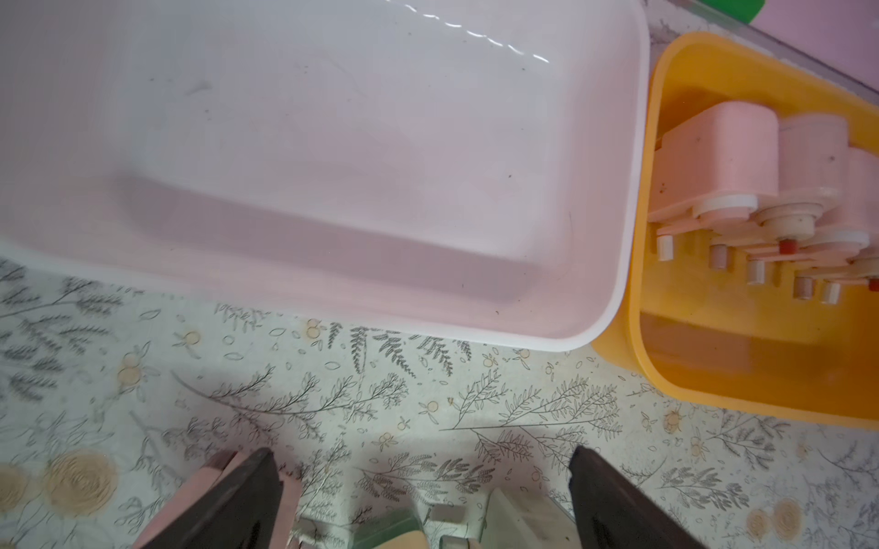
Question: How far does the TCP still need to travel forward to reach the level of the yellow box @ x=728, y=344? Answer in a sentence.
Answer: Measured along the approach axis, the fingertips are short of the yellow box @ x=728, y=344 by 18.0 cm.

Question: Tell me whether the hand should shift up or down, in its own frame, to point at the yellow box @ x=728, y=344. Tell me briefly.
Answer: You'd move down.

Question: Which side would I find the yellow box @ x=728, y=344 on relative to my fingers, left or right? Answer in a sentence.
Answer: To center on the yellow box @ x=728, y=344, the arm must translate right.

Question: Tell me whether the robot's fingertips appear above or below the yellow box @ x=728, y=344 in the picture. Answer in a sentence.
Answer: The robot's fingertips appear below the yellow box @ x=728, y=344 in the picture.

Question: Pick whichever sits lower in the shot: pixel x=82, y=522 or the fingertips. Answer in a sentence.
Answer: In the shot, pixel x=82, y=522 appears lower than the fingertips.

